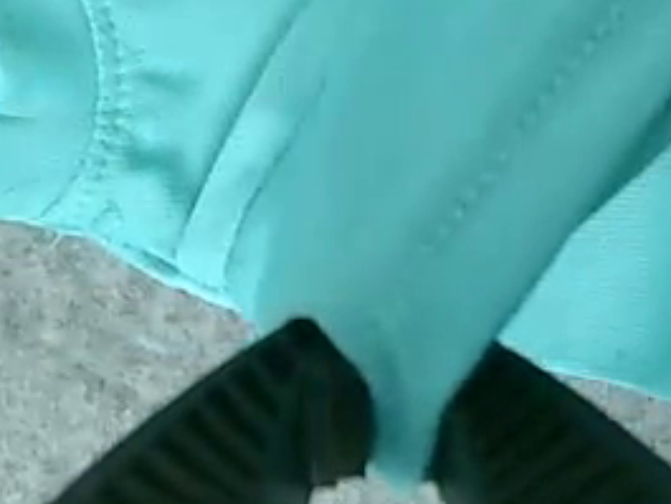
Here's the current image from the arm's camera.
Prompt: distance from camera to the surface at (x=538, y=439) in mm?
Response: 110 mm

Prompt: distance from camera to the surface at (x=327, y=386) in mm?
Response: 119 mm

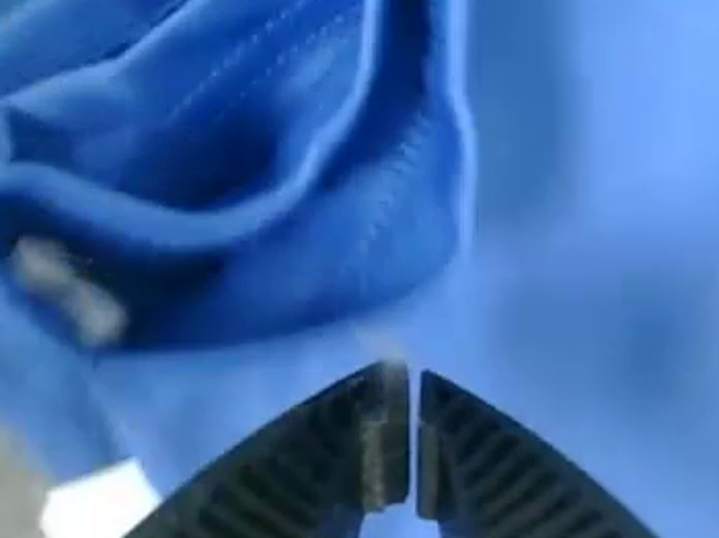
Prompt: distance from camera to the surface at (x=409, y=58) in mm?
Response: 139 mm

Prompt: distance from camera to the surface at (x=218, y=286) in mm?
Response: 158 mm

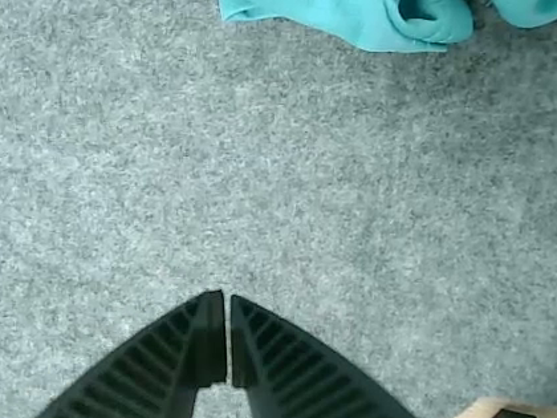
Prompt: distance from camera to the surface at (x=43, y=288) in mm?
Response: 270 mm

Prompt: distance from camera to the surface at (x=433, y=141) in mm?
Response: 228 mm

